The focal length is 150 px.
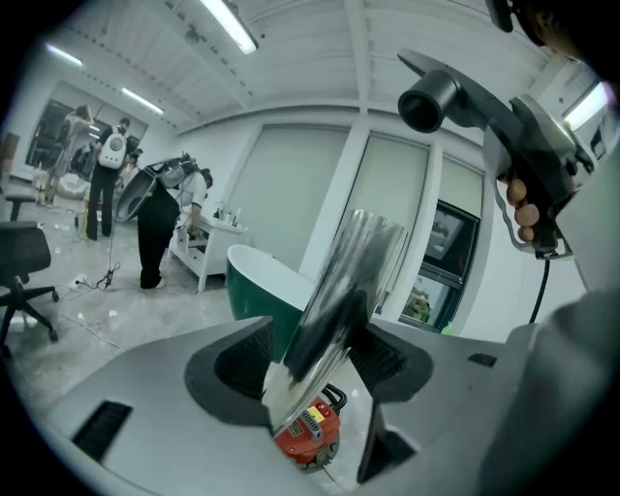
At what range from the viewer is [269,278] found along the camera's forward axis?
1.312 metres

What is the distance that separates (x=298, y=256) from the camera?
5.673 feet

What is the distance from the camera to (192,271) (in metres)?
1.596

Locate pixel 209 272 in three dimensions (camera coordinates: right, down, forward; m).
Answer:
(-1.116, 0.295, 1.398)

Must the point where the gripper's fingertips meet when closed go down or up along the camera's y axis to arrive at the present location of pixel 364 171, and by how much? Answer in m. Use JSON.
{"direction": "up", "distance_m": 0.931}

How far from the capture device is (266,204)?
1.907m

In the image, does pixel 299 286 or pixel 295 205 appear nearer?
pixel 299 286

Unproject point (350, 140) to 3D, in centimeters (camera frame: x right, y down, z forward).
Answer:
(45.4, -125.0, 149.8)

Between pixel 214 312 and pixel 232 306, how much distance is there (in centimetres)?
42.9

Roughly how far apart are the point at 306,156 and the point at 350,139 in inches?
24.43

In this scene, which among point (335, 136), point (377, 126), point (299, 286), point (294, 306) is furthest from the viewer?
point (335, 136)

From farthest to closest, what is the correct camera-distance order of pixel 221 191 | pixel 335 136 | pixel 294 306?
pixel 221 191, pixel 335 136, pixel 294 306

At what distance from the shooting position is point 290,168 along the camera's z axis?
6.121 feet

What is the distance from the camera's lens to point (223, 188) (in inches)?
78.30

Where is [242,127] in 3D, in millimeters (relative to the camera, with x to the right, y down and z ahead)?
(-1247, -2134, 2064)

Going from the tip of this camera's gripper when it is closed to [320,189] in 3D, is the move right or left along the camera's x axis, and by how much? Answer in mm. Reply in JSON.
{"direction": "right", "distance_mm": 92}

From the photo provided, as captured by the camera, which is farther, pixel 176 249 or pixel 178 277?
pixel 176 249

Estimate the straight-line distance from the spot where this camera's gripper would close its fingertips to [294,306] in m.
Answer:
0.780

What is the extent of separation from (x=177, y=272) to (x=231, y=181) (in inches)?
59.50

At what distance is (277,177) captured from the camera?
190.7 cm

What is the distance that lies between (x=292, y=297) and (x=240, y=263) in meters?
0.511

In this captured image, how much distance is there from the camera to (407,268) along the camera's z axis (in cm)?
125.4

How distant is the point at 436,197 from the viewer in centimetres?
116.4

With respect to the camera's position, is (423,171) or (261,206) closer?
(423,171)

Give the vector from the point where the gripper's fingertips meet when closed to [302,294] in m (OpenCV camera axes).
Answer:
(-0.089, 0.367, 1.125)

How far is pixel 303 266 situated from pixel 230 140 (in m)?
2.605

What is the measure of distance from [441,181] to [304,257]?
6.098ft
